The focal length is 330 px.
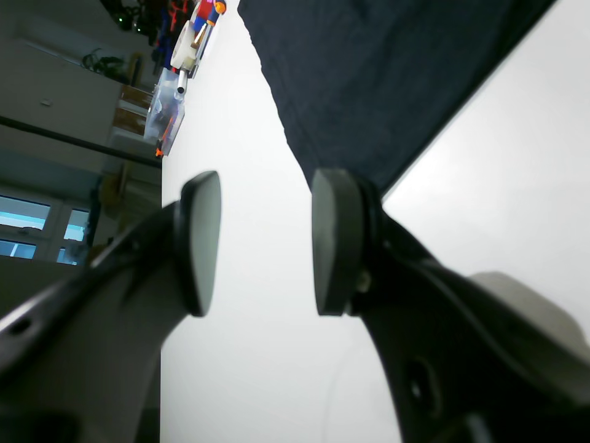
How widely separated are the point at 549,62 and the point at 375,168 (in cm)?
9.5

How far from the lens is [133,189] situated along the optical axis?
2.962 m

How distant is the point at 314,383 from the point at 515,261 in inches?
5.75

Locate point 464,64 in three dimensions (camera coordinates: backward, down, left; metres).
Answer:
(-0.172, -0.078, -0.085)

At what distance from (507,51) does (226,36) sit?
570 mm

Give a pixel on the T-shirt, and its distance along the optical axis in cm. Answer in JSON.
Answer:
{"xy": [368, 74], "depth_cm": 23.5}

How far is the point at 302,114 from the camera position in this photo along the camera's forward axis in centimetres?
30.6

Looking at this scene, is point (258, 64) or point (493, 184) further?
point (258, 64)

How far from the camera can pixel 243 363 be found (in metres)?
0.314

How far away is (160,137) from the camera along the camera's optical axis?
913 mm

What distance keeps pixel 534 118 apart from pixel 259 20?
416mm

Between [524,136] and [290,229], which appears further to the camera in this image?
[290,229]

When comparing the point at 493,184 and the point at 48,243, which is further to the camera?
the point at 48,243

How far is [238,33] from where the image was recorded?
548 millimetres

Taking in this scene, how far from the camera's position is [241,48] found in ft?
1.673

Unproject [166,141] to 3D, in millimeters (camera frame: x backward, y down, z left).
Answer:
(-865, -212, 341)

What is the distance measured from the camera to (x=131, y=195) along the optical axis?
2904 mm

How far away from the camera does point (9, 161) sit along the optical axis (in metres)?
2.686
